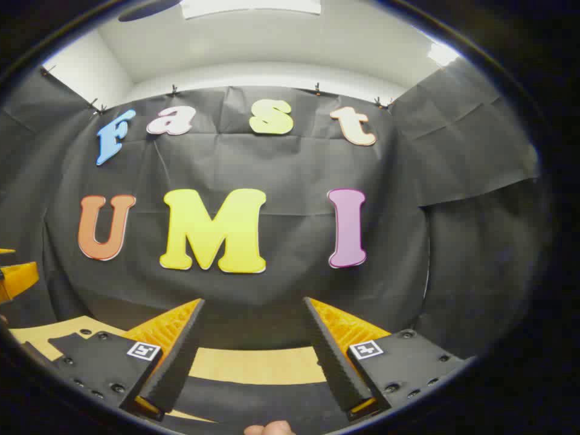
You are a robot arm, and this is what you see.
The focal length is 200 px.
### I want to know how far point (144,125) is from the camera. Answer in meters. Answer in JSON.
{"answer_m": 0.697}

### Range to the table seen at (252,365)? Answer in meters. Answer in JSON.
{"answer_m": 0.479}

### What's the camera's distance to point (221,211)? Answer in meters. Answer in JSON.
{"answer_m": 0.683}

### Give me the range from the camera to point (372,184). Answer in meters. Answer in JSON.
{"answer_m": 0.870}

